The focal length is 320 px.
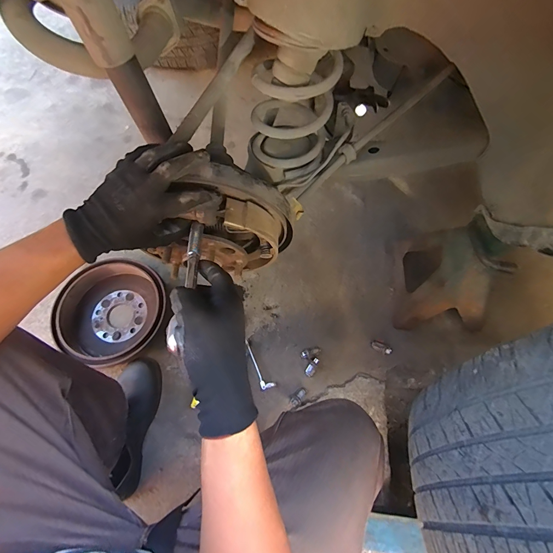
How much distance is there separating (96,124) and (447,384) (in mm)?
1229

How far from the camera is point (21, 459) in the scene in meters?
0.353

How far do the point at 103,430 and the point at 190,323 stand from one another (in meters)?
0.452

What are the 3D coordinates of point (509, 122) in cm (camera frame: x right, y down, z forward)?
(32.8, -21.6, 44.5)

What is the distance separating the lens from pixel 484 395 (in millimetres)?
293

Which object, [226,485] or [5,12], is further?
[5,12]

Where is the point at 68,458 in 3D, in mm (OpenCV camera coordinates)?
(-249, 217, 377)

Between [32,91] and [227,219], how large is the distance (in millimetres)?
1277

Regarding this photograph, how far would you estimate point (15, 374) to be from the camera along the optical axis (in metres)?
0.369

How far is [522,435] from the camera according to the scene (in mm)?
251

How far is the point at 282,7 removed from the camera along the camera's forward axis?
0.355 m

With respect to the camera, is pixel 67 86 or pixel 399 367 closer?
pixel 399 367

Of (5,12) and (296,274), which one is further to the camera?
(296,274)

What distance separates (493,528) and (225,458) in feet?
0.744

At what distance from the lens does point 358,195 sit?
1.008 meters

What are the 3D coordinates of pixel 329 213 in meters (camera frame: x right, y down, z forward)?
(0.165, -0.194, 0.978)

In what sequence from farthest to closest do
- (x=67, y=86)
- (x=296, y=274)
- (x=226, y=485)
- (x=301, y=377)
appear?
(x=67, y=86) → (x=296, y=274) → (x=301, y=377) → (x=226, y=485)

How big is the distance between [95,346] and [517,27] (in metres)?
0.975

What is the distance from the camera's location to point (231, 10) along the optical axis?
24.02 inches

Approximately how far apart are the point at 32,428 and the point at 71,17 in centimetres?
46.9

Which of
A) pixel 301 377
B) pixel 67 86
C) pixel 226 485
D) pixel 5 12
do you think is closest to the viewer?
pixel 226 485

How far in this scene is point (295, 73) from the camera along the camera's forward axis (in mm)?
424

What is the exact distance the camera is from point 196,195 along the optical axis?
37.9cm
